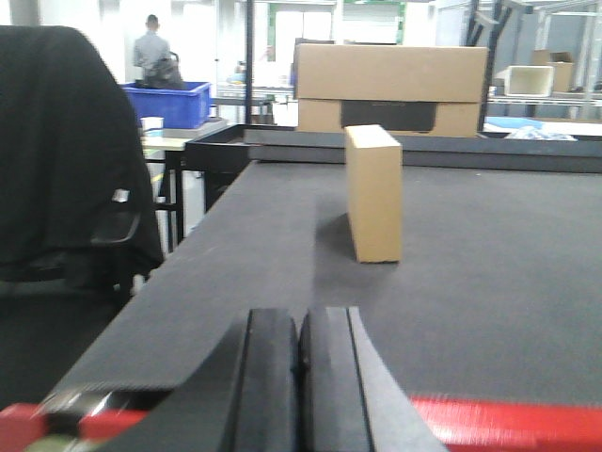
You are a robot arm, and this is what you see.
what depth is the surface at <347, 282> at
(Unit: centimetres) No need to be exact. approx. 52 cm
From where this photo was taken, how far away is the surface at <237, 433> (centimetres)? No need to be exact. approx. 7 cm
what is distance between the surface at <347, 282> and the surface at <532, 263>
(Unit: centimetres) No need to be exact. approx. 25 cm
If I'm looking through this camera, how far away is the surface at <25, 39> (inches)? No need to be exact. approx. 37 in
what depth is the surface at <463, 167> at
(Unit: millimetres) approx. 1115 mm
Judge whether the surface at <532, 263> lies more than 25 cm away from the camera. yes
